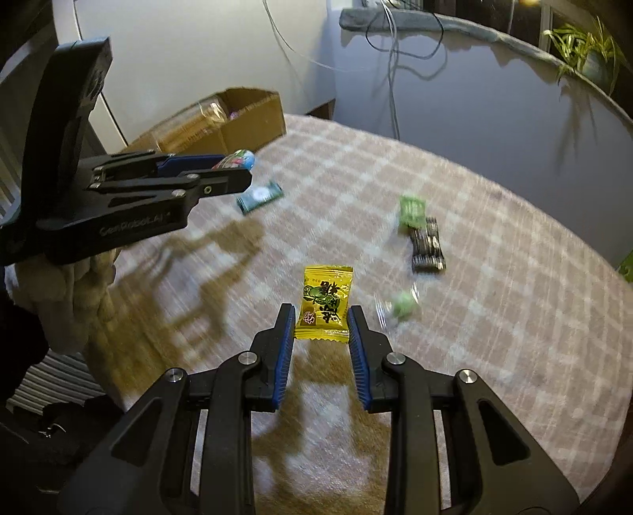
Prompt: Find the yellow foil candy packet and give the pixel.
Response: (324, 303)

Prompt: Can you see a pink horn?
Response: no

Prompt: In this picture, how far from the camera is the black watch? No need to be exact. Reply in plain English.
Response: I can't find the black watch in this picture.

